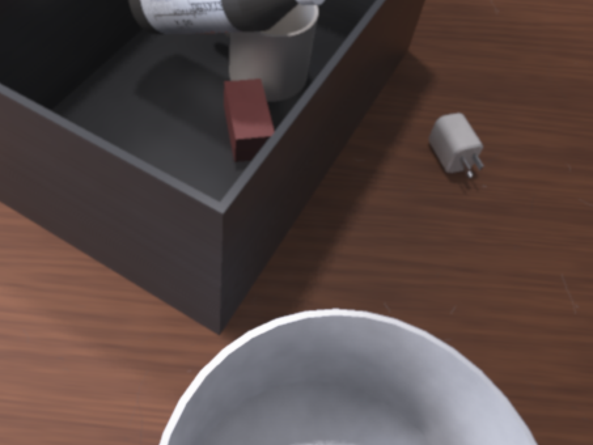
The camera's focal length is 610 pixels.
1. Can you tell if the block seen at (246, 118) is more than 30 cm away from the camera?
Yes.
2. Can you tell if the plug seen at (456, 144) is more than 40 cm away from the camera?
Yes.
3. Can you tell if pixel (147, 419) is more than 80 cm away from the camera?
No.
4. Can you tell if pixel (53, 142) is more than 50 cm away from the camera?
No.
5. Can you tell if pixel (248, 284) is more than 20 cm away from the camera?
Yes.
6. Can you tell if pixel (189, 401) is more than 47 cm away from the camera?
No.
